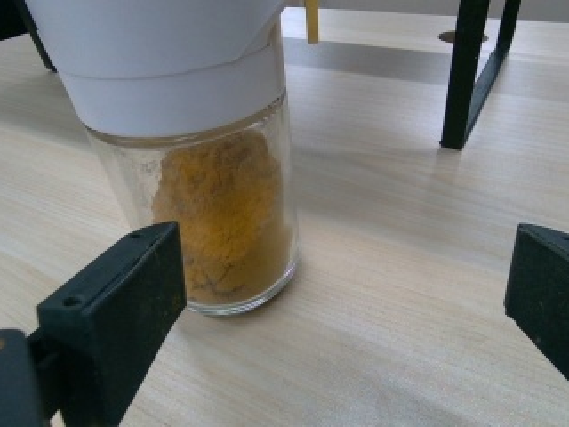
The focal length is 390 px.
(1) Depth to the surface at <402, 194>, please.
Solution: Measured from the camera, the surface at <402, 194> is 18.8 centimeters away.
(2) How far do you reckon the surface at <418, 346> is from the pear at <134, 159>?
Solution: No pear in view, so I can't say.
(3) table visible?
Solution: yes
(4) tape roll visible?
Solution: no
